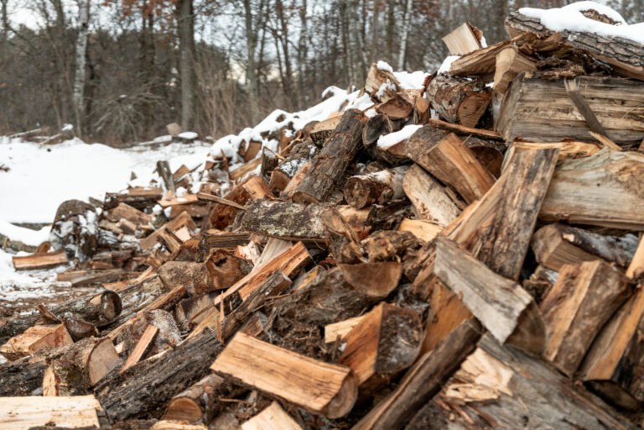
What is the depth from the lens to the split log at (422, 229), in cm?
254.5
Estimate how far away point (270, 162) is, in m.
4.691
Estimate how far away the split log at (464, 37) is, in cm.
373.8
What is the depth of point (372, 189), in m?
2.887
